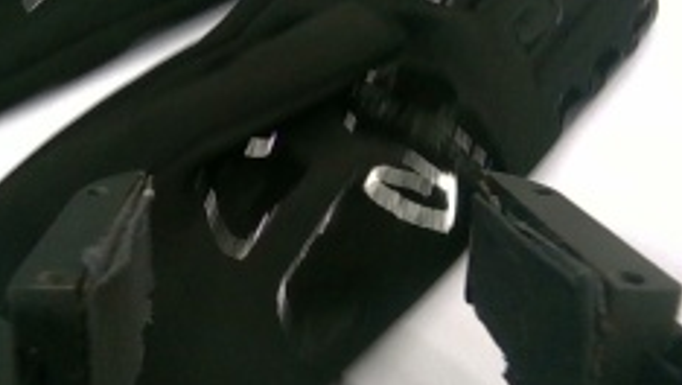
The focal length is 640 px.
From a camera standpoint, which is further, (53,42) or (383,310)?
(53,42)

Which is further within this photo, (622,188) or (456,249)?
(622,188)

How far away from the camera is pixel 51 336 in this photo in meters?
0.064

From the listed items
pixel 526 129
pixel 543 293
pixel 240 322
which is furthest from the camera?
pixel 526 129

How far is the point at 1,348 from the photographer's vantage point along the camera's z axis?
2.38 inches

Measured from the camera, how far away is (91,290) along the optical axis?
66 mm

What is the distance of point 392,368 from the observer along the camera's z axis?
14.9 cm

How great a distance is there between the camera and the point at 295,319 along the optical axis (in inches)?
5.44

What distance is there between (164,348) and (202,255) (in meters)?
0.024

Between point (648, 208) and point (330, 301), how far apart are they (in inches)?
3.51

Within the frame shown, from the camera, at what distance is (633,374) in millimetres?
75

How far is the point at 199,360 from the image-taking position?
0.128 metres

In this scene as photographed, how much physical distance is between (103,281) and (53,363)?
10 millimetres

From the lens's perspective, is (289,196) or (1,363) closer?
(1,363)

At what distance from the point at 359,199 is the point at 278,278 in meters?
0.029

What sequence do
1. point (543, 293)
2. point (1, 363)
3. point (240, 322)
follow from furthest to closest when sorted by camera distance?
point (240, 322) → point (543, 293) → point (1, 363)

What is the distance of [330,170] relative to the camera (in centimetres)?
15.8

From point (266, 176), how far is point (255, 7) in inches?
2.49

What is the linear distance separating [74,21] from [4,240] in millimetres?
72

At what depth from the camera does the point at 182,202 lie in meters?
0.148

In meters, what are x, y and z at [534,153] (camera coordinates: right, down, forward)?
(0.049, -0.010, 0.171)

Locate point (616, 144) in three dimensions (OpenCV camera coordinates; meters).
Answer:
(0.074, -0.013, 0.183)

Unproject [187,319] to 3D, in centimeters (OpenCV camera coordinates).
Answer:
(-3.3, 2.7, 13.3)
